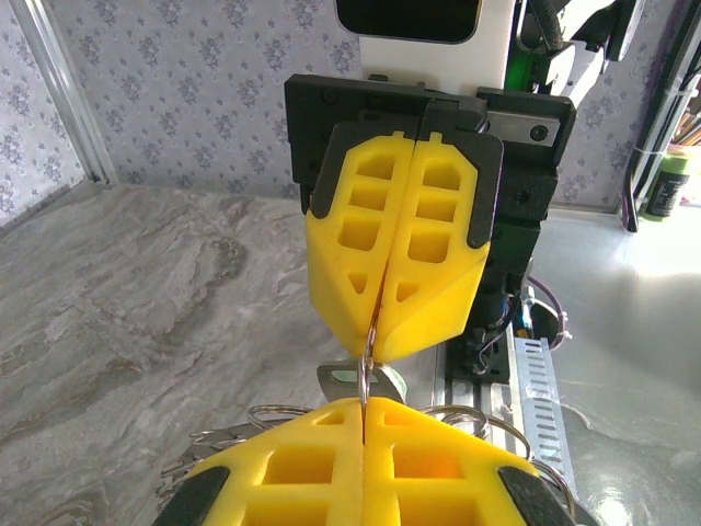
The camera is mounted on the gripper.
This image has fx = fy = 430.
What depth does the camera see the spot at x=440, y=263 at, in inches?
~4.3 inches.
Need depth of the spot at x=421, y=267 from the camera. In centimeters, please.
~11.0 centimeters.
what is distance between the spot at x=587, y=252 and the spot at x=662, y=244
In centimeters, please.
~12.5 centimeters.
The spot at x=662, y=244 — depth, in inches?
~25.8 inches.
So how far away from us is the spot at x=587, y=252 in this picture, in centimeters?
~64.4 centimeters.
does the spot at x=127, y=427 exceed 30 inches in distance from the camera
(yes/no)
No.
